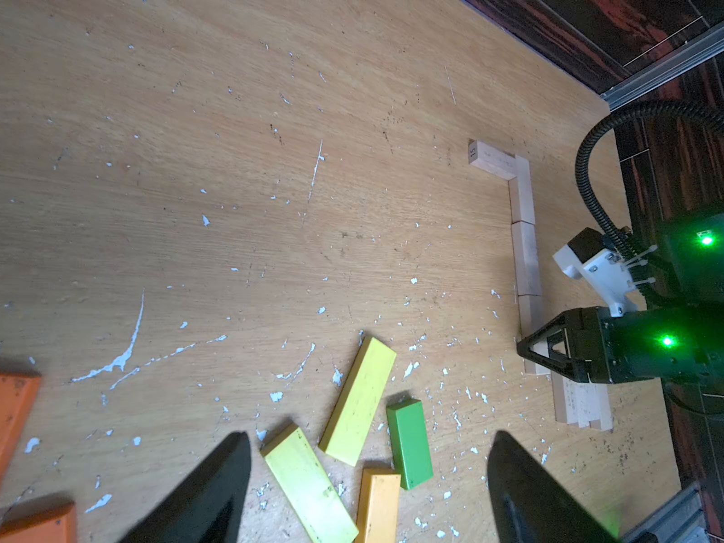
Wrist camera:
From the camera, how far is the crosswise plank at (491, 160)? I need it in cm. 38.9 centimetres
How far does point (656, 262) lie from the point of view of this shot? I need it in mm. 257 millimetres
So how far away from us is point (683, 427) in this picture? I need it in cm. 56.2 centimetres
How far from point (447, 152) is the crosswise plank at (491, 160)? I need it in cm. 6.4 centimetres
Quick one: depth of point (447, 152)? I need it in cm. 36.9 centimetres
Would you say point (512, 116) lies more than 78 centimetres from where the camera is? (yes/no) no
